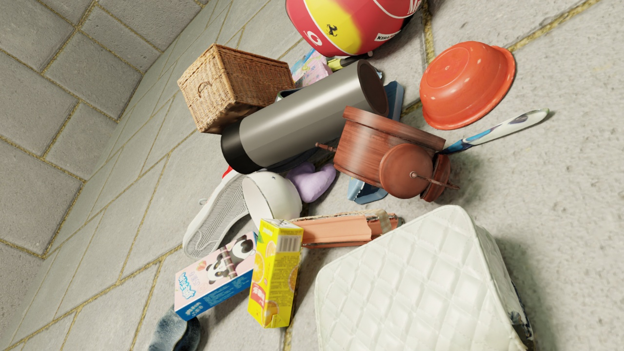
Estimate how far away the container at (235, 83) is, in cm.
80.7
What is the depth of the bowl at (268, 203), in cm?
69.6
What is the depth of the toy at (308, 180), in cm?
71.7
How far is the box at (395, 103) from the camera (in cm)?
64.1
